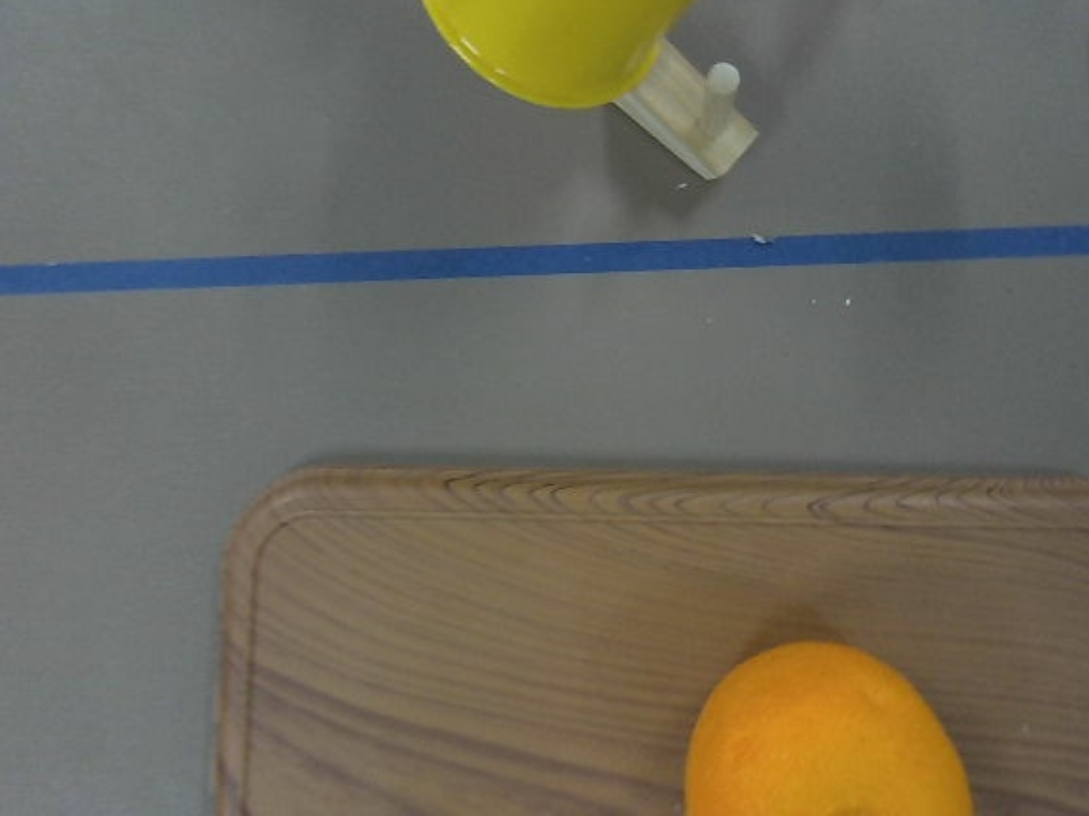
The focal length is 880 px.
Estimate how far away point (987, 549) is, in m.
0.276
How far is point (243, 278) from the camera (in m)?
0.298
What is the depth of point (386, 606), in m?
0.278
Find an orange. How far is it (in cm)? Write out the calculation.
Pixel: (811, 729)
Edges: (695, 728), (943, 728)
Size in the image = 943 - 695 = 248 px
Actual size ≈ 6.7 cm
Depth = focal length * actual size / size in the image = 880 * 6.7 / 248 = 23.8 cm
